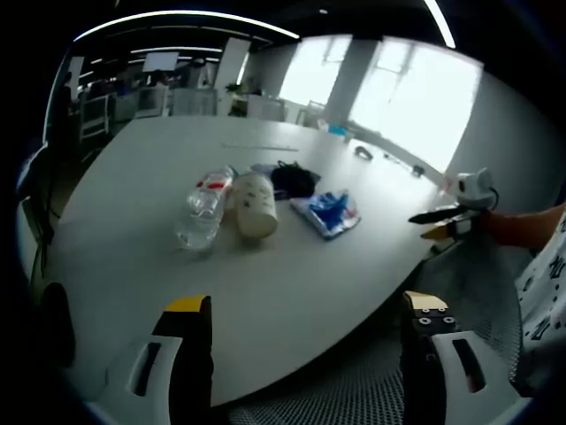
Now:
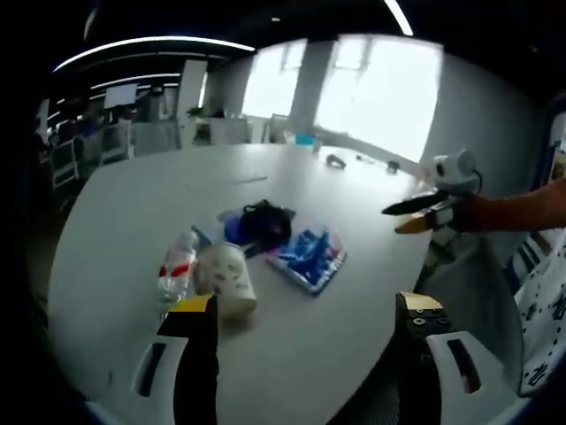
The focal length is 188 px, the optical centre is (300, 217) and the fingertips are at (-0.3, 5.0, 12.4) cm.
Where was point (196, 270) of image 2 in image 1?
[228, 194]
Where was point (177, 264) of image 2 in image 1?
[214, 181]
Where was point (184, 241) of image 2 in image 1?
[221, 171]
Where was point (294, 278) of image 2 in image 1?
[312, 220]
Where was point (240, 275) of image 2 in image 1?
[268, 198]
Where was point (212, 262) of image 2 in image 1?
[246, 184]
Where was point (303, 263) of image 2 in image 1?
[322, 211]
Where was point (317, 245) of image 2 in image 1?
[336, 203]
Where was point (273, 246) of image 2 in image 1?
[298, 196]
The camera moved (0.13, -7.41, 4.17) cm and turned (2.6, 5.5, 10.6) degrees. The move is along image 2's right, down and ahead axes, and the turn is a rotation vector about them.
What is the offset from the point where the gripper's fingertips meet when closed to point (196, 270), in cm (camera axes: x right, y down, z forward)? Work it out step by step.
Match in image 1: (228, 194)
Lens distortion: too large to triangulate
Depth: about 21.6 cm
Right of the camera: about -13.8 cm
Down from the camera: about 7.0 cm
Offset = (right, down, depth) - fingertips = (-13.8, 7.0, 21.6) - (-0.3, 5.0, 12.4) = (-13.5, 2.0, 9.2) cm
Between the fingers? no
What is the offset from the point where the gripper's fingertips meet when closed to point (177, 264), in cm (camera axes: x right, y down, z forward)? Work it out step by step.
Match in image 1: (214, 181)
Lens distortion: too large to triangulate
Depth: about 19.6 cm
Right of the camera: about -15.6 cm
Down from the camera: about 5.9 cm
Offset = (right, down, depth) - fingertips = (-15.6, 5.9, 19.6) - (-0.3, 5.0, 12.4) = (-15.3, 0.9, 7.2) cm
Between the fingers? no
